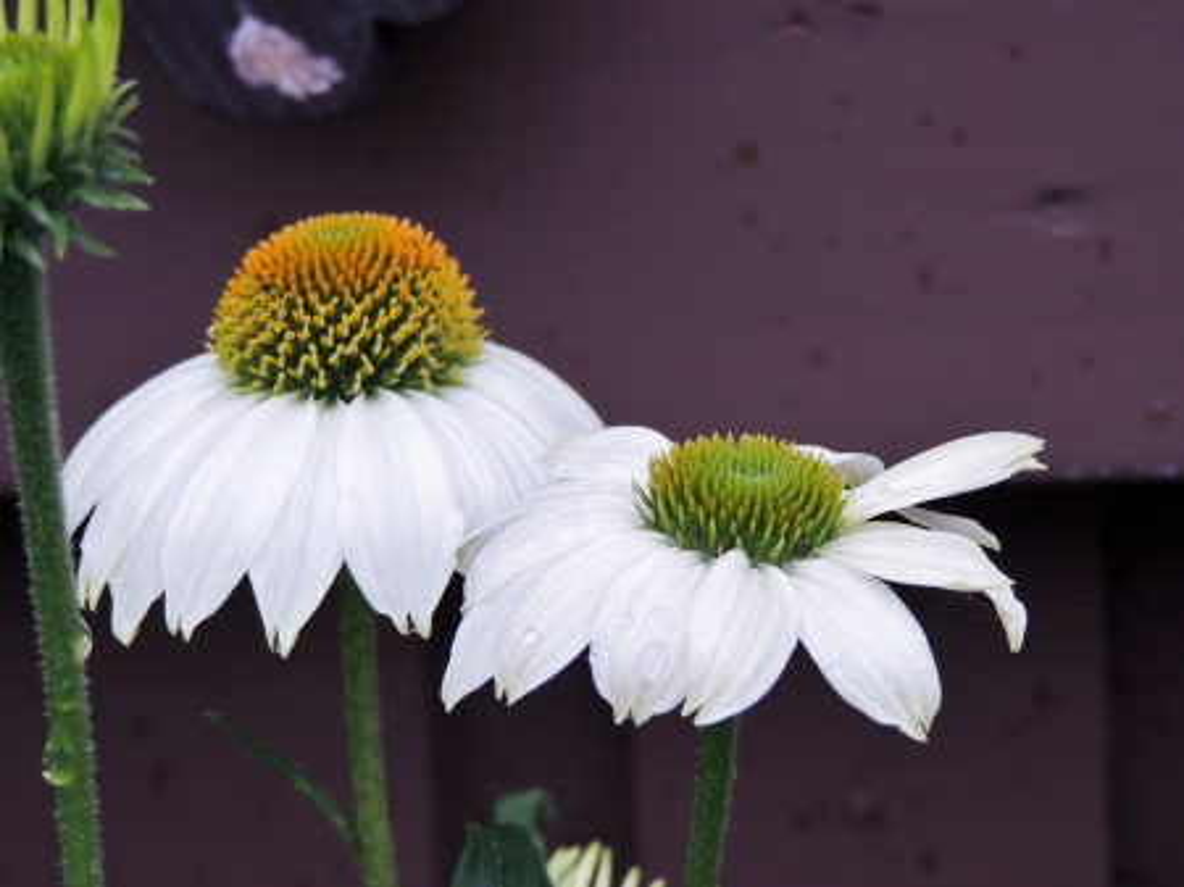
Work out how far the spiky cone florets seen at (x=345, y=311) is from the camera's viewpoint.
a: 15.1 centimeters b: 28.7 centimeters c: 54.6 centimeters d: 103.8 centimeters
b
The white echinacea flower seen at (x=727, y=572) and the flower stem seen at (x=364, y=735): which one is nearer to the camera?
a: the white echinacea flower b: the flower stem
a
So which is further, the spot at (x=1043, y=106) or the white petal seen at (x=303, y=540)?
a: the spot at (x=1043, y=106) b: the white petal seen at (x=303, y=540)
a
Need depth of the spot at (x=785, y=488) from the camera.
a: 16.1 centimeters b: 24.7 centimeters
b
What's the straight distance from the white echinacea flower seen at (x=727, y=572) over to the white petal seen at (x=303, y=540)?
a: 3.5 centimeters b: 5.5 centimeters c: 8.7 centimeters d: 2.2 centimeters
b
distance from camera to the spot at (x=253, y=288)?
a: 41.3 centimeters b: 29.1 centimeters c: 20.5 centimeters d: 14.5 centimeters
b
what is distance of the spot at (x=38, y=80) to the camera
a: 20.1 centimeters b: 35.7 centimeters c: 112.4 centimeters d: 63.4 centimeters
a
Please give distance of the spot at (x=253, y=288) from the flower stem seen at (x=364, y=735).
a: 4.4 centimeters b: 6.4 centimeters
b
